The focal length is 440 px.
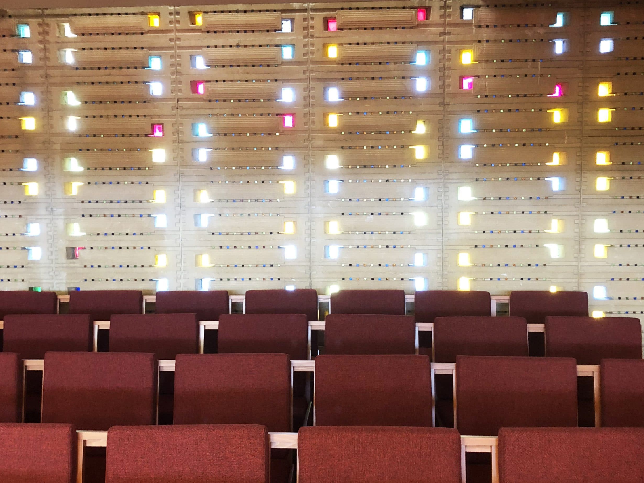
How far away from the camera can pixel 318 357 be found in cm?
239

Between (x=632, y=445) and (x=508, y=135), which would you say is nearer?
(x=632, y=445)

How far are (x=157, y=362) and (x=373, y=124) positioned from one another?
9.80ft

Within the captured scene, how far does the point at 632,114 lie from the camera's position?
4.23m

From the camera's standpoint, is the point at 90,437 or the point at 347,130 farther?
the point at 347,130

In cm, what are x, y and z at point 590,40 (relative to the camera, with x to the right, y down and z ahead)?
(253, -190, 420)

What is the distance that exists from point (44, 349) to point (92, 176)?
198 cm

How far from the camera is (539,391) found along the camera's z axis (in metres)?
2.32

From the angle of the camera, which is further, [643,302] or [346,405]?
[643,302]

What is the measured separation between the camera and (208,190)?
448cm

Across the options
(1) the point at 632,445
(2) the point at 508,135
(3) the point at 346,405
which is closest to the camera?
(1) the point at 632,445

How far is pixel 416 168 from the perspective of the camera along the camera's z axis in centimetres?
437

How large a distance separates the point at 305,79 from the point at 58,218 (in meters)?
2.91

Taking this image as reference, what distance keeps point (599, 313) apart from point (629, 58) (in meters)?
2.47

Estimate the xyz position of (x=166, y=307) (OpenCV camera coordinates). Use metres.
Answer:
(-1.43, 0.60, 4.05)

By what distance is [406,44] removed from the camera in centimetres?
428

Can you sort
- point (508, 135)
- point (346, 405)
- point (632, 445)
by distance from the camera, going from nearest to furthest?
1. point (632, 445)
2. point (346, 405)
3. point (508, 135)

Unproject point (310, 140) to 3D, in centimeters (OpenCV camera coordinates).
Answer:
(-12, -101, 440)

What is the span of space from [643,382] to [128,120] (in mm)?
4642

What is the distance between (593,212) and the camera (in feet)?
14.2

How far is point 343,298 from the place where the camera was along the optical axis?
3.97 m

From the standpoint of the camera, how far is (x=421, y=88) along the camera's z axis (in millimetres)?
4308

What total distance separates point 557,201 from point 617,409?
2.47m
